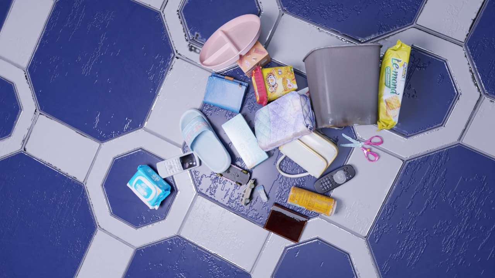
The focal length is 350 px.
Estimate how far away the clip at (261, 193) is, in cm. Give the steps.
Edges: (258, 185), (267, 201)
Real size ≈ 6.0 cm
Size in the image = √((267 − 258)² + (201 − 185)²) = 18 px
Distance from the camera = focal length × real size ÷ size in the image = 350 × 6.0 ÷ 18 = 116.7 cm
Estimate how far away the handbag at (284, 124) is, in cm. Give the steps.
Edges: (255, 133), (312, 109)
Real size ≈ 18.8 cm
Size in the image = √((312 − 255)² + (133 − 109)²) = 62 px
Distance from the camera = focal length × real size ÷ size in the image = 350 × 18.8 ÷ 62 = 106.1 cm
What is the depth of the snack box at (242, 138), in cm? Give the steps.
Edges: (230, 119), (259, 164)
Real size ≈ 17.3 cm
Size in the image = √((259 − 230)² + (164 − 119)²) = 54 px
Distance from the camera = focal length × real size ÷ size in the image = 350 × 17.3 ÷ 54 = 112.1 cm
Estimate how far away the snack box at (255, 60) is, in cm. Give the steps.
Edges: (241, 69), (265, 49)
Real size ≈ 10.0 cm
Size in the image = √((265 − 241)² + (69 − 49)²) = 31 px
Distance from the camera = focal length × real size ÷ size in the image = 350 × 10.0 ÷ 31 = 112.9 cm
